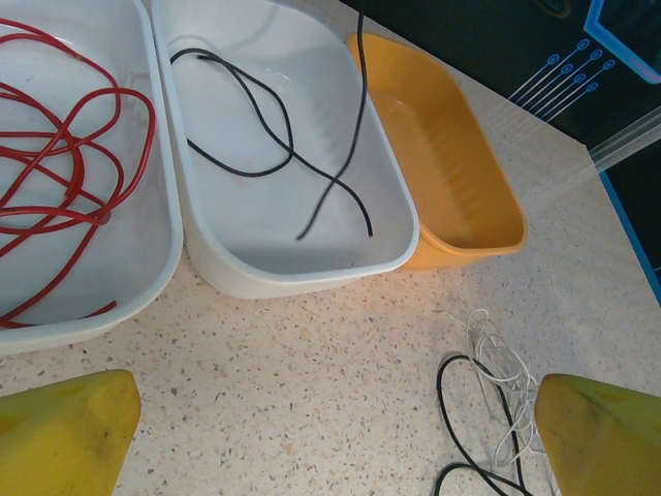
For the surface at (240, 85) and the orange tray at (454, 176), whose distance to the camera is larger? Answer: That would be the orange tray at (454, 176).
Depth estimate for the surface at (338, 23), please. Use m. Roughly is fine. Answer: The camera is 0.51 m from the surface at (338, 23).
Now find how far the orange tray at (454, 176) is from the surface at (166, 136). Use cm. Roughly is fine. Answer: About 32 cm, straight-line.
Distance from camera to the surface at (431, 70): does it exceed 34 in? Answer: No
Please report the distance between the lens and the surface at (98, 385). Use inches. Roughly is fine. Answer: Maybe 3 in.
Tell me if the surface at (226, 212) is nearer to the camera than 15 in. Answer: Yes
